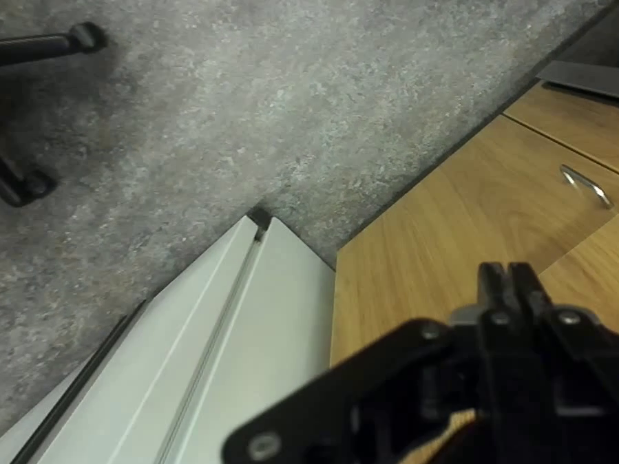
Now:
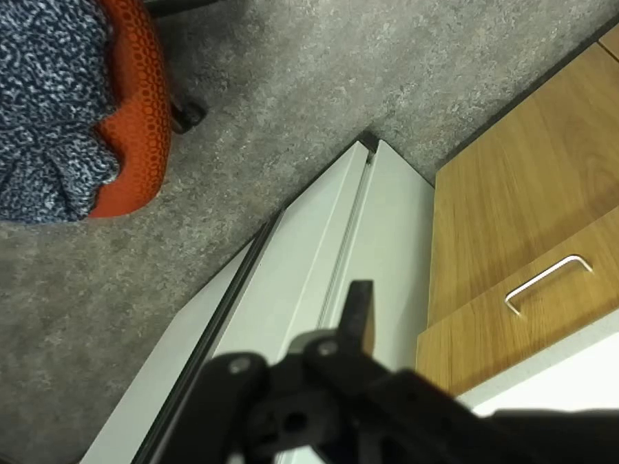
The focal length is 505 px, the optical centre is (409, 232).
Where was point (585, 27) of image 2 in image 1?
[488, 104]
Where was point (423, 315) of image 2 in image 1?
hidden
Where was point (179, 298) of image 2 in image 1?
[2, 424]
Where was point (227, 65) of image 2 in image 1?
[88, 129]
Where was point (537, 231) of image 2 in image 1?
[459, 301]
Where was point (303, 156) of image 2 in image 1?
[179, 237]
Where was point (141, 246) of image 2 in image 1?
out of view
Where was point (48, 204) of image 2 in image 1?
out of view
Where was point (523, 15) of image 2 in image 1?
[426, 89]
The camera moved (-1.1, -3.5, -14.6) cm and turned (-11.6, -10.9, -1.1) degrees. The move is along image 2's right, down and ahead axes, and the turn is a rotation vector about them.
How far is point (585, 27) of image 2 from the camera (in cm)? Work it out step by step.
Same point in image 1: (488, 104)
Lens distortion: small
Corrected for the turn = (488, 104) rotated by (11.6, 10.9, 1.1) degrees = (606, -20)
Parallax in y = -20 - 27 = -47 px
Pixels from centre = -20 - 232 = -252 px
Depth = (focal length * move down - pixels from centre * move ahead) / parallax = (505 * (-3.5) - (-252) * (-14.6)) / (-47) = (-1767.5 - 3679.2) / (-47) = -5446.7 / (-47) = 115.9 cm
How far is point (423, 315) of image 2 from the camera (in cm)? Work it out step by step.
Same point in image 1: hidden, so can't triangulate
Depth ≈ 89.8 cm
